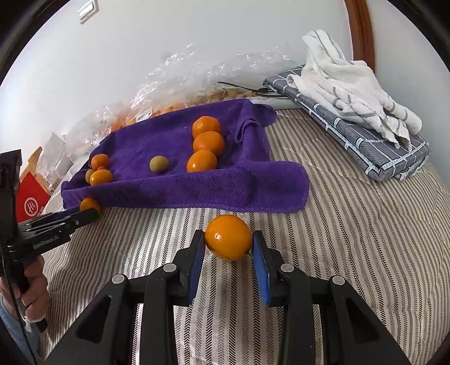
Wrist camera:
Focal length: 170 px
If the striped cover at (369, 228) is the target, which direction of camera turn would correct the aim, left or right?
A. right
B. left
A. right
If a person has spotted the small yellow-brown round fruit at (158, 164), is looking leftward in the picture the right advice for finding the round orange at (228, 238)?
A. yes
B. no
B. no
In 'from the camera, the small yellow-brown round fruit at (158, 164) is on the ___ of the round orange at (228, 238)', which option is incorrect, right or left?
A. left
B. right
B. right
